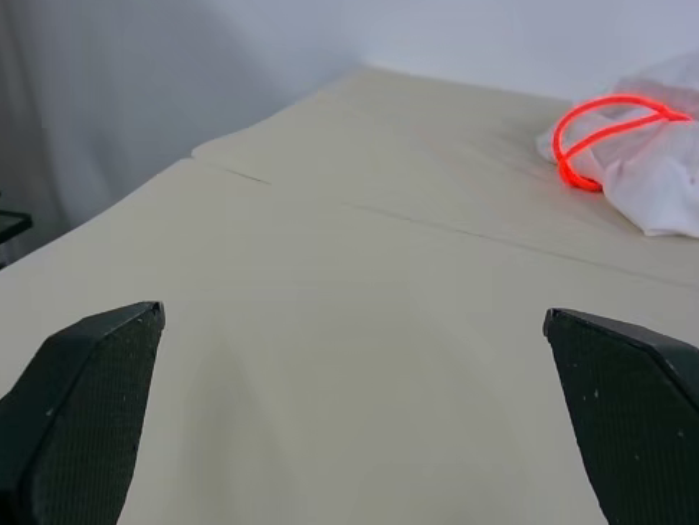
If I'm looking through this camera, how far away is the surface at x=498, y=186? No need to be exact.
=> Close to 45 centimetres.
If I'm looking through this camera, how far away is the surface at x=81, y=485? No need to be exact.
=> Close to 7 centimetres.
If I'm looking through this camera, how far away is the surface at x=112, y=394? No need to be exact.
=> Close to 8 centimetres.
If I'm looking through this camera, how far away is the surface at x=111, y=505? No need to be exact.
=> Close to 7 centimetres.
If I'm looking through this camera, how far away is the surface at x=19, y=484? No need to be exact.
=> Close to 5 centimetres.
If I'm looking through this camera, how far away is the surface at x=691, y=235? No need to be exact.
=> Close to 39 centimetres.
